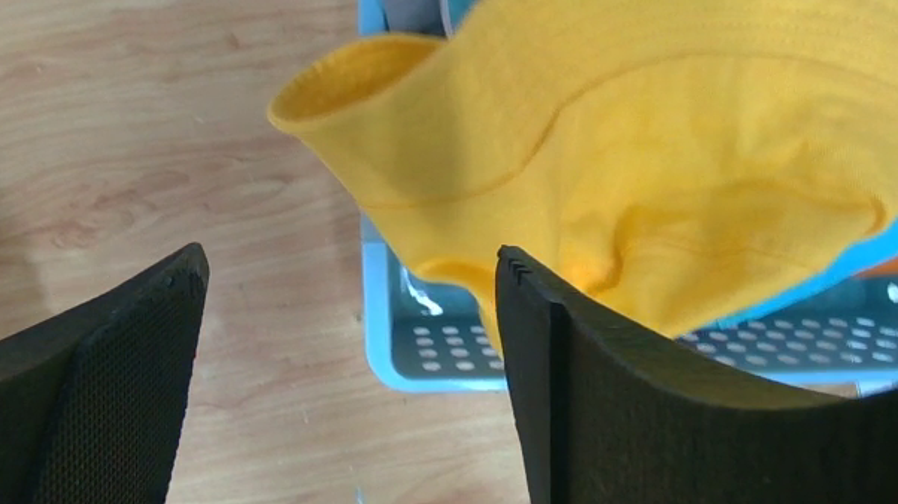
<question>If the robot grabbed at the view's centre and missed the light blue basket at (883, 330), which way should the next attempt move, left or right?</question>
<answer>Right.</answer>
<question>Suppose the image were accidentally flipped top-to-bottom. On which side of centre would the light blue basket at (883, 330) then be, right or left?</question>
<answer>Right.</answer>
